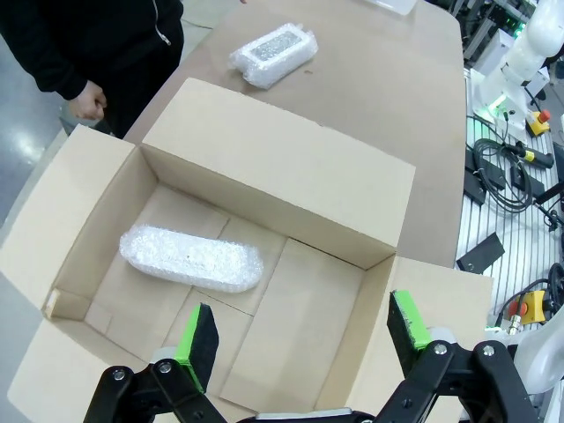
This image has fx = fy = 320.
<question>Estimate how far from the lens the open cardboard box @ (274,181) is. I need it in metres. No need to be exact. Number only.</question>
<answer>0.37</answer>
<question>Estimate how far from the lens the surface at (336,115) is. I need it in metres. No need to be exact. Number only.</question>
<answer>0.56</answer>
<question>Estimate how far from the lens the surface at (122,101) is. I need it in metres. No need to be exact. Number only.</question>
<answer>0.70</answer>
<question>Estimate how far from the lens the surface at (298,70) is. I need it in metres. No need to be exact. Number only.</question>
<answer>0.59</answer>
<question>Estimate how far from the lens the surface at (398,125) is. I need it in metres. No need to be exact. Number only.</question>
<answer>0.57</answer>
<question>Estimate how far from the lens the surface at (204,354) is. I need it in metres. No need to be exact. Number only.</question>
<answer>0.11</answer>
